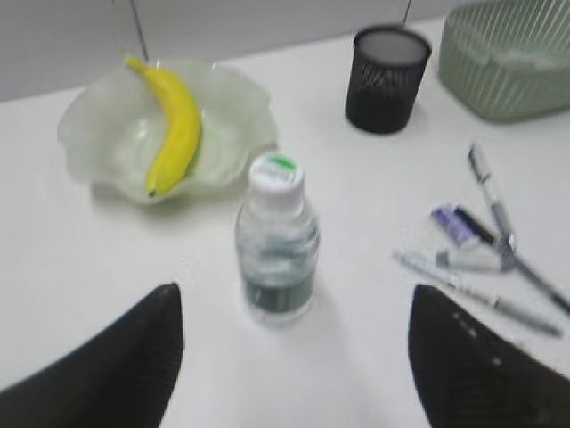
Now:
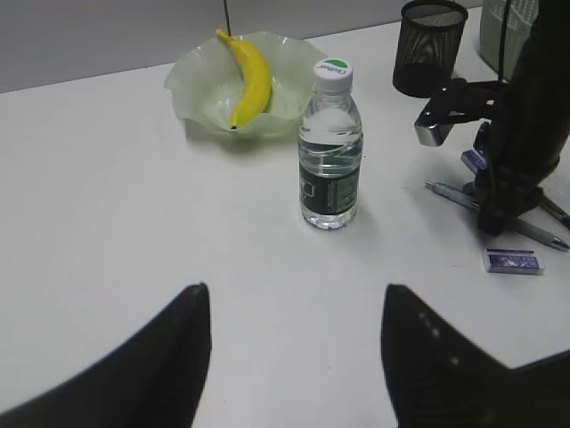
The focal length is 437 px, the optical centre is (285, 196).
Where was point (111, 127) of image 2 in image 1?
out of view
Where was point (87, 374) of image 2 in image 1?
on the gripper
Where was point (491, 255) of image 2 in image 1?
hidden
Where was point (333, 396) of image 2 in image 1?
out of view
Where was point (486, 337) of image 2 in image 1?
out of view
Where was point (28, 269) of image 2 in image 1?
out of view
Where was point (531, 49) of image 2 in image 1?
moved
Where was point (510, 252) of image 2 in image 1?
hidden
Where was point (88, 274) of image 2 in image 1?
out of view
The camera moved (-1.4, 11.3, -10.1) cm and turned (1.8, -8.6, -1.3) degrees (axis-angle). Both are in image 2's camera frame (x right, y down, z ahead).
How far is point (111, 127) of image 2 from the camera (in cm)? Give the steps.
Match in image 1: out of view, so can't triangulate
Estimated depth ≈ 58.7 cm
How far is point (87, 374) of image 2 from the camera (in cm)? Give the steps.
Match in image 1: it moves with the camera, so can't triangulate
Estimated depth ≈ 7.6 cm
